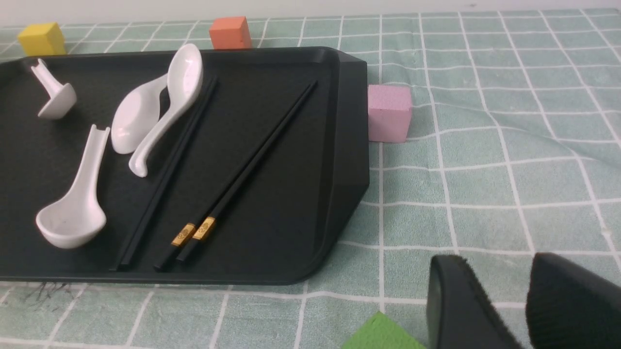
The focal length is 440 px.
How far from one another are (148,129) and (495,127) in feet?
1.009

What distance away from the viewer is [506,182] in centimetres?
33.1

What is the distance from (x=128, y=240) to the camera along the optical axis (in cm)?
31.3

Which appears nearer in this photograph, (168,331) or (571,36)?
(168,331)

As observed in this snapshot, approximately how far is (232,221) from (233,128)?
0.379 feet

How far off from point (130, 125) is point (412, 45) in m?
0.327

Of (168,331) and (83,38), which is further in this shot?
(83,38)

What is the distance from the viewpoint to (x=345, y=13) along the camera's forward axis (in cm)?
59.9

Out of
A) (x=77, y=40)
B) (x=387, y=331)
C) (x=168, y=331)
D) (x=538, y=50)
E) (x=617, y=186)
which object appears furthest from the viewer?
(x=77, y=40)

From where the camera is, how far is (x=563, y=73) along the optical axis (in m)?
0.444

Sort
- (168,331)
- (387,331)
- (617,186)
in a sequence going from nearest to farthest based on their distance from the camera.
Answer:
(387,331)
(168,331)
(617,186)

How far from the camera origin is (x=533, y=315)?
115 mm

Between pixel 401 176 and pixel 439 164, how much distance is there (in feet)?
0.111

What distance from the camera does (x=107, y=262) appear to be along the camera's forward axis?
0.301 m

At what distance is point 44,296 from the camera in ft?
0.944

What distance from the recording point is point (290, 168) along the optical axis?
1.171 ft

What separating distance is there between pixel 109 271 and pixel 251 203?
106 millimetres

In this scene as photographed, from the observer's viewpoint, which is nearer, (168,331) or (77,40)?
(168,331)

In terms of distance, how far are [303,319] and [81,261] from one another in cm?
16.1

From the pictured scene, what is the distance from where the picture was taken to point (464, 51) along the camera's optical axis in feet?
1.632

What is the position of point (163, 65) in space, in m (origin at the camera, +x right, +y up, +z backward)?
(-0.164, 0.127, -0.493)

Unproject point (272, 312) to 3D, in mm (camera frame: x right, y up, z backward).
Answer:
(-23, -82, -268)

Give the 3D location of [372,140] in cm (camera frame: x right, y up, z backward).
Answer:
(5.4, 3.3, -38.3)
